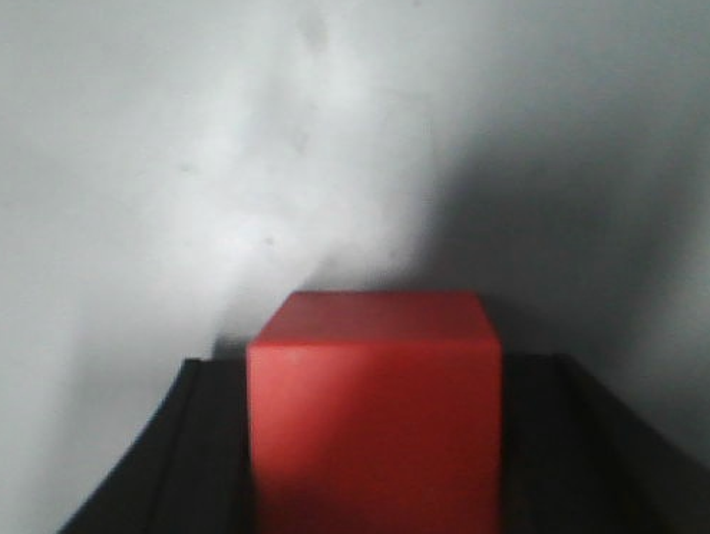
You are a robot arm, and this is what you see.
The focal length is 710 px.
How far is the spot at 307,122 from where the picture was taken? Around 130 millimetres
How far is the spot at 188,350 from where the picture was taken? Around 141 millimetres
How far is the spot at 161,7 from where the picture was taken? Around 130 millimetres
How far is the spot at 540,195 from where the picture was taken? Around 128 millimetres
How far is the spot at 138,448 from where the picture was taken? Around 92 millimetres
